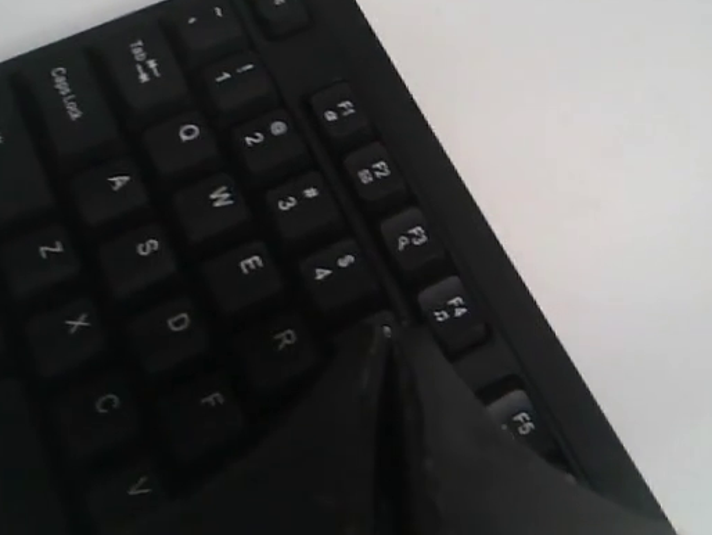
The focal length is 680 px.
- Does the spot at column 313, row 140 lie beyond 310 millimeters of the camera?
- nope
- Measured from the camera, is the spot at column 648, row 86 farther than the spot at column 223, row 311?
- yep
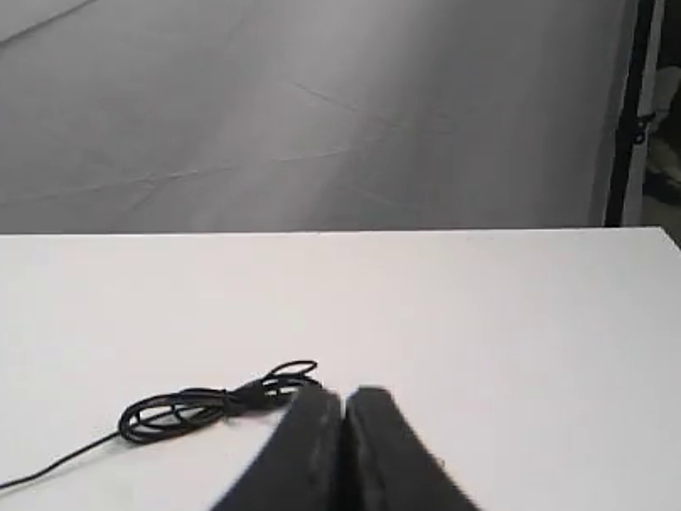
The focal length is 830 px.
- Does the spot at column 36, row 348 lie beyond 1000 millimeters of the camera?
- nope
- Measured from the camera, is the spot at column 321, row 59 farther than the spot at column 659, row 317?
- yep
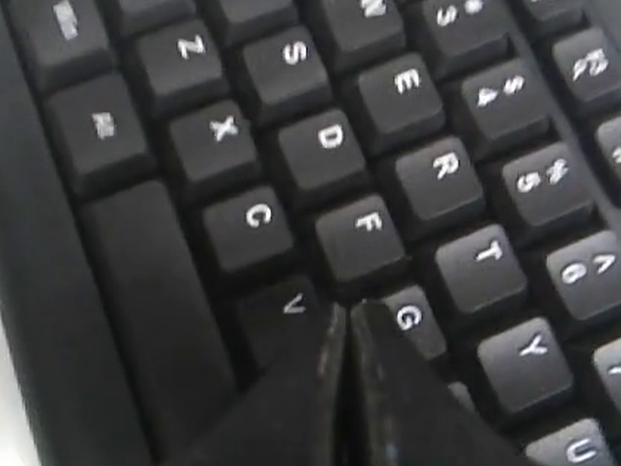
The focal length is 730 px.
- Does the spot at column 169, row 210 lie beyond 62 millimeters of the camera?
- yep
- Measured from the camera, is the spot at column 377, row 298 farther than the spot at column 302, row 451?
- yep
